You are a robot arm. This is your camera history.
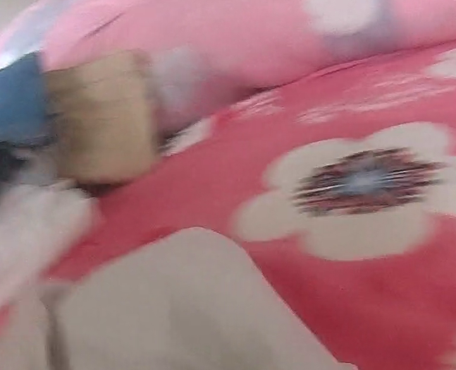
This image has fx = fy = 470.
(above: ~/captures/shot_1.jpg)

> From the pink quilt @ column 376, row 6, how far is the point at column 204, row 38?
277 mm
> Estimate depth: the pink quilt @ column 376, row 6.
696 mm
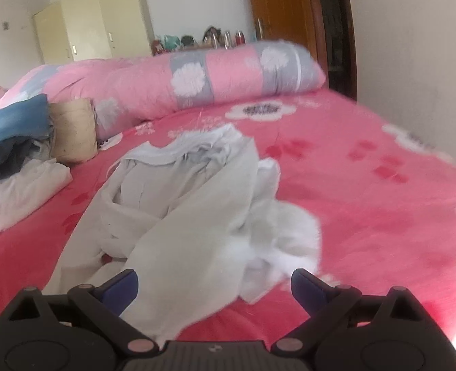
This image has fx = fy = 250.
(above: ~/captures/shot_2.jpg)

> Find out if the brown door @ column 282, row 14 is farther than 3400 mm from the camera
no
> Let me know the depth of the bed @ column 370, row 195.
360 mm
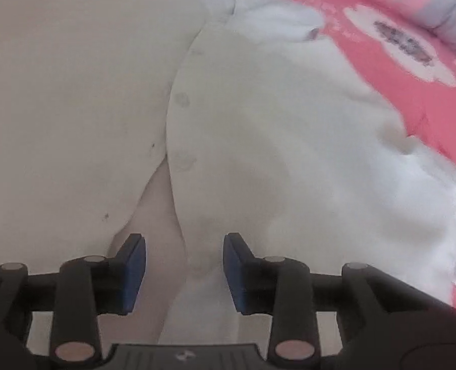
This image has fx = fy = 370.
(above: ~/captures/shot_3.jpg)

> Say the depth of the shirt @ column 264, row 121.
283 mm
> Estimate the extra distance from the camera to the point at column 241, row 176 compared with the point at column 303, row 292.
152 mm
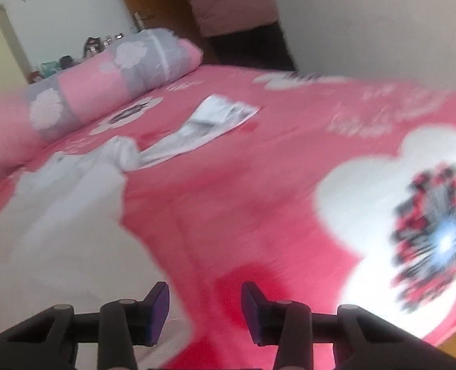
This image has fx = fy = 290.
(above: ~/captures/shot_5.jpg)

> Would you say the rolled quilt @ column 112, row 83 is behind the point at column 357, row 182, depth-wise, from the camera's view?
yes
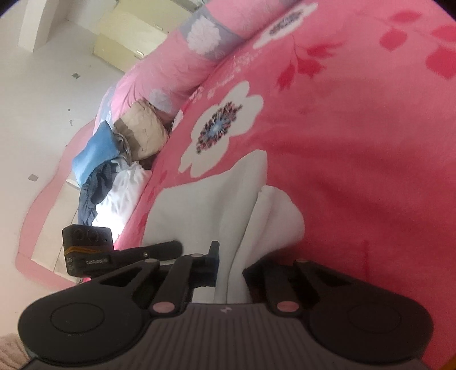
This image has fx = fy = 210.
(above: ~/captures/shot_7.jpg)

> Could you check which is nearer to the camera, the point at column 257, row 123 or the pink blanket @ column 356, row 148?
the pink blanket @ column 356, row 148
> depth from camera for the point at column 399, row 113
108 mm
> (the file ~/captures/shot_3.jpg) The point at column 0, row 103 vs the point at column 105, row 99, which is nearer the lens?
the point at column 0, row 103
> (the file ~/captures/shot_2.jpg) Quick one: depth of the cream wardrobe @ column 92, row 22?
1657 mm
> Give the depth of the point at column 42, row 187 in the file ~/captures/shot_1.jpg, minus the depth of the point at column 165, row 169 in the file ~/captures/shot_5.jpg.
251 mm
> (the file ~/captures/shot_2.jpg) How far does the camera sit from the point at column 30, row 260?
339 mm
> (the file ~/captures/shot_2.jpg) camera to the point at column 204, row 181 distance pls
460 mm
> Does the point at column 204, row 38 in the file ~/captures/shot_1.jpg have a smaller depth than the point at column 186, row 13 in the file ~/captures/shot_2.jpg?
yes
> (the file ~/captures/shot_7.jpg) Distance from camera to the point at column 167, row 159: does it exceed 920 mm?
no
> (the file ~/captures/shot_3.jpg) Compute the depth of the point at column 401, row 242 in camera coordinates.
233 mm
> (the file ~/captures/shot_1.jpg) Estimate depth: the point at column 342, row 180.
443 mm
